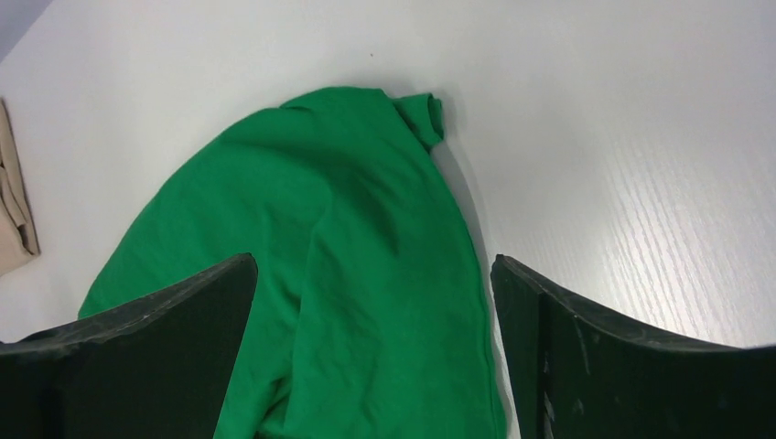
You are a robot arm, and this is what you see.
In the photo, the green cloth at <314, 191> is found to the left of the gripper.
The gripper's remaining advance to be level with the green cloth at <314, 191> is 0.109 meters.
